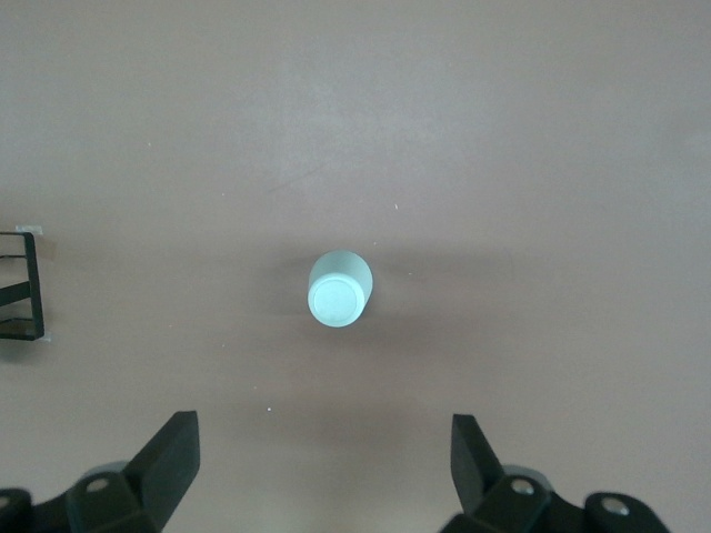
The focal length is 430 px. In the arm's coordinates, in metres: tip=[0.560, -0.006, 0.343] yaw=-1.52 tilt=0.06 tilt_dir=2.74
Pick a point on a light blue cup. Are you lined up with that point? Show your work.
Light blue cup: at (341, 278)
Where the gripper would land: (351, 283)
Error right in the image ~ -0.010 m
Error up in the image ~ 0.006 m
Image right, in the arm's axes = (cos(yaw), sin(yaw)) = (cos(-1.52), sin(-1.52)) = (0.051, -0.999)
Image up, in the arm's axes = (-sin(yaw), cos(yaw)) = (0.999, 0.051)
Move = error right * image right + error up * image up = -0.010 * (0.051, -0.999) + 0.006 * (0.999, 0.051) = (0.005, 0.010) m
Target = tip + move = (0.560, -0.006) + (0.005, 0.010) = (0.565, 0.004) m
Distance to move = sqrt(0.005**2 + 0.010**2) = 0.011 m
Lined up (within 0.02 m)? 0.011 < 0.02, so yes
